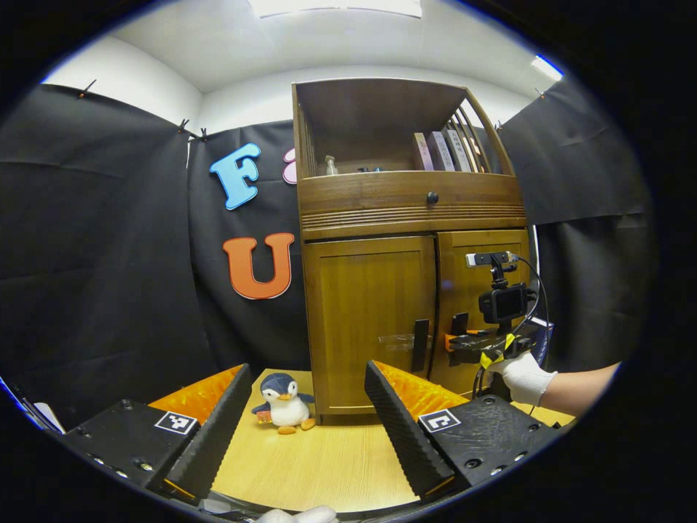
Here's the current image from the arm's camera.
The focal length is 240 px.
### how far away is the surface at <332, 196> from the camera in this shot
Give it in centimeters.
Roughly 45.9 centimeters

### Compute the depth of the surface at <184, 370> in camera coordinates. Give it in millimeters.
Roughly 645 millimeters

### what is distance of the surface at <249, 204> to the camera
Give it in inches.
Roughly 34.8 inches

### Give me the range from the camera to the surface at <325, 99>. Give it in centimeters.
Roughly 56.2 centimeters

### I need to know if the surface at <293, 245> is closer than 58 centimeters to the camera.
No

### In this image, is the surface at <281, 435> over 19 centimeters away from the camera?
Yes

